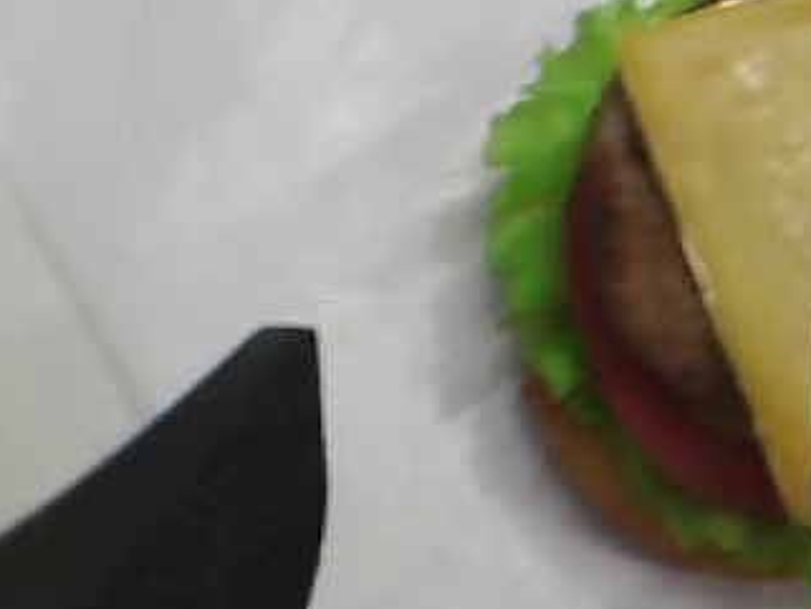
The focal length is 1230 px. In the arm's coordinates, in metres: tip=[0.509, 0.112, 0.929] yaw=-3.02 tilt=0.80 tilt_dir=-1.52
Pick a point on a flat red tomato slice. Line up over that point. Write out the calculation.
Flat red tomato slice: at (637, 397)
Where the gripper would land: (522, 531)
Gap right in the picture: about 0.016 m
Gap up in the picture: about 0.017 m
Picture right, in the arm's axes = (cos(yaw), sin(yaw)) = (cos(-3.02), sin(-3.02)) = (-0.993, -0.121)
Picture up, in the arm's axes = (-sin(yaw), cos(yaw)) = (0.121, -0.993)
Move = gap right * picture right + gap up * picture up = 0.016 * (-0.993, -0.121) + 0.017 * (0.121, -0.993) = (-0.014, -0.019) m
Goal = tip + move = (0.509, 0.112) + (-0.014, -0.019) = (0.495, 0.093) m
Length of the move = sqrt((-0.014)^2 + (-0.019)^2) = 0.024 m
Lined up before moving (within 0.02 m)? 0.024 >= 0.02, so no
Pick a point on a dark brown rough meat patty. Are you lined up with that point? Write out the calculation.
Dark brown rough meat patty: at (645, 261)
Where the gripper would land: (522, 531)
Gap right in the picture: about 0.016 m
Gap up in the picture: about 0.035 m
Picture right, in the arm's axes = (cos(yaw), sin(yaw)) = (cos(-3.02), sin(-3.02)) = (-0.993, -0.121)
Picture up, in the arm's axes = (-sin(yaw), cos(yaw)) = (0.121, -0.993)
Move = gap right * picture right + gap up * picture up = 0.016 * (-0.993, -0.121) + 0.035 * (0.121, -0.993) = (-0.012, -0.037) m
Goal = tip + move = (0.509, 0.112) + (-0.012, -0.037) = (0.497, 0.075) m
Length of the move = sqrt((-0.012)^2 + (-0.037)^2) = 0.039 m
Lined up (within 0.02 m)? 0.039 >= 0.02, so no
